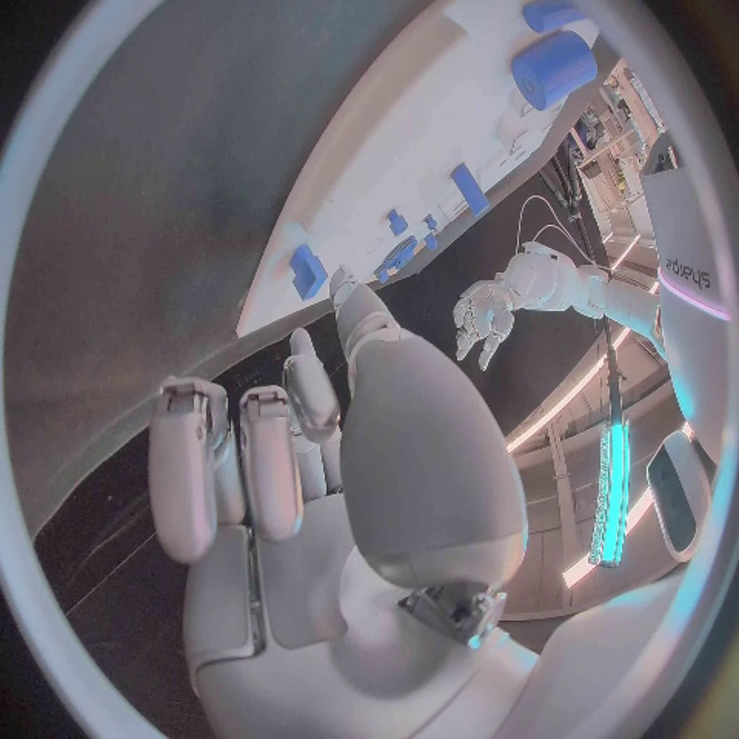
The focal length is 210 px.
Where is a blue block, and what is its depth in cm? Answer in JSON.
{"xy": [308, 277], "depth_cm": 12.6}
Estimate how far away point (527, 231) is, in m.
0.591
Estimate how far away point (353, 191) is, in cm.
8.9
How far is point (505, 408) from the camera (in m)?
1.206
